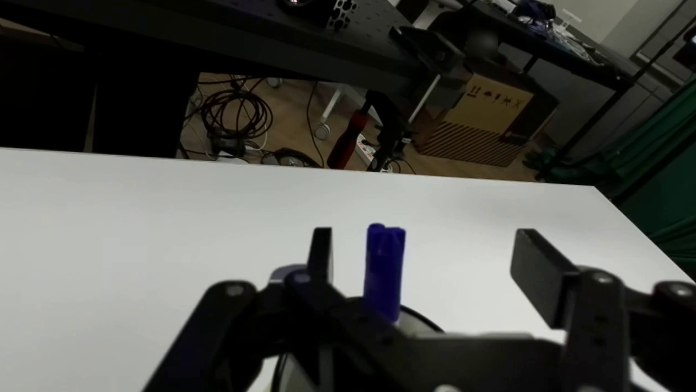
The estimated depth of the black workbench located at x=245, y=42 from the camera is 343 millimeters.
Point x=370, y=286 lies at roughly 164 millimeters from the camera.
The distance from the camera to point x=359, y=232 comes out to 343 millimeters.
The distance from the camera to point x=614, y=271 minus the distance to point x=193, y=177 comes out to 200 millimeters.
Measured in 3D, the distance from point x=487, y=109 to the black workbench located at x=245, y=42 is 1970 millimeters.
Of point x=651, y=46 and point x=487, y=109, the lower depth value goes to point x=487, y=109.
Relative to the camera, point x=425, y=100 sits at a depth of 469 millimeters.
